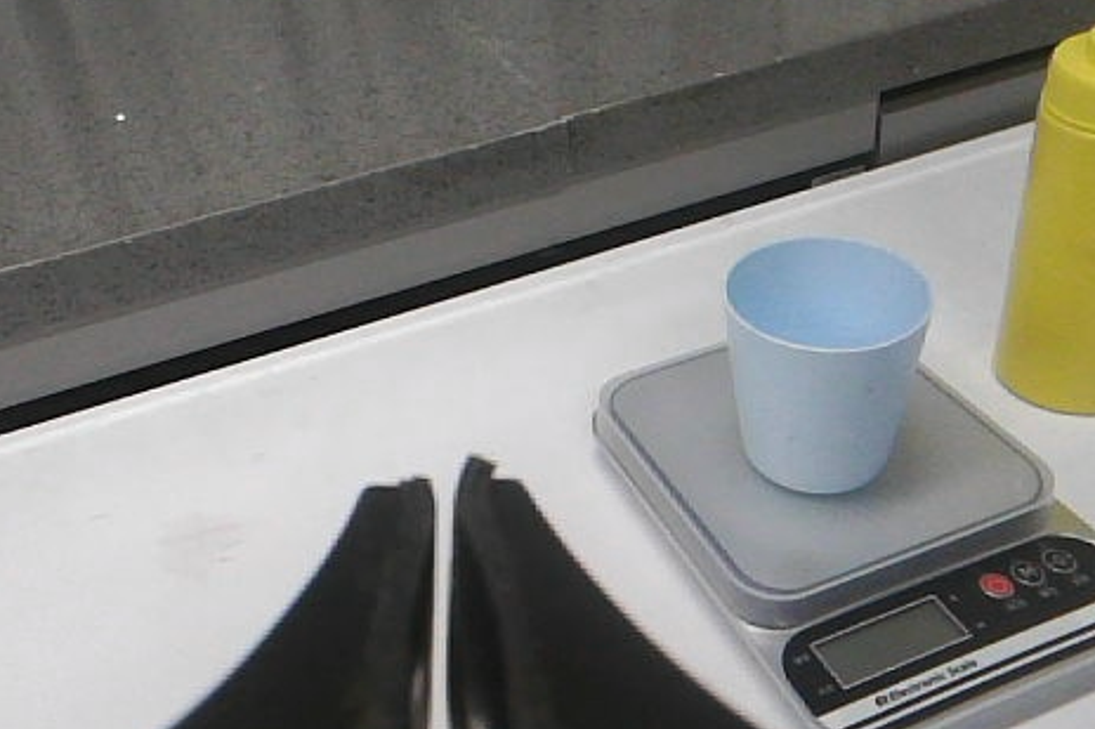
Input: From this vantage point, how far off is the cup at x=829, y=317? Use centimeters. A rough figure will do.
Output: 47
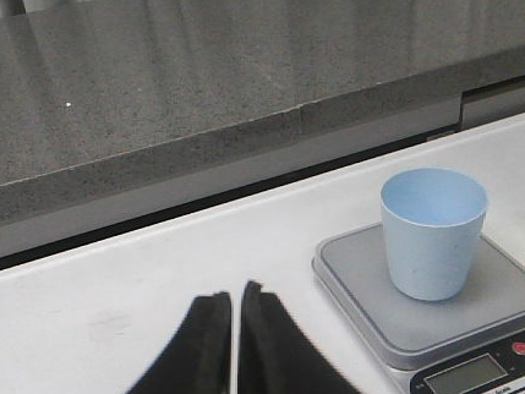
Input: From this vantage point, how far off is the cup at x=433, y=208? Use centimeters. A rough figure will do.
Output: 47
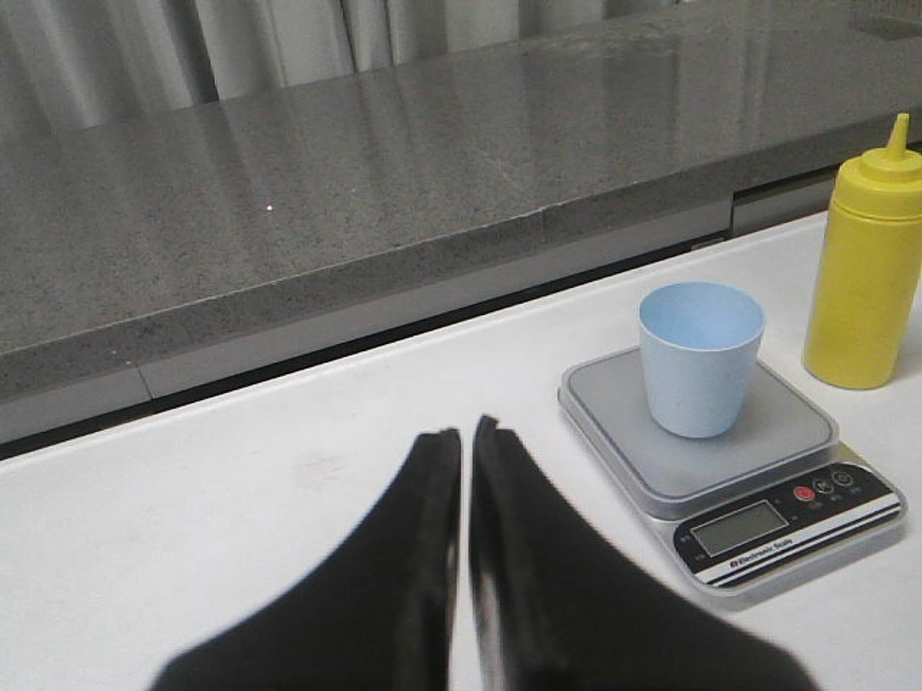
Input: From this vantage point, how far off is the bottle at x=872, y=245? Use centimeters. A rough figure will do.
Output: 47
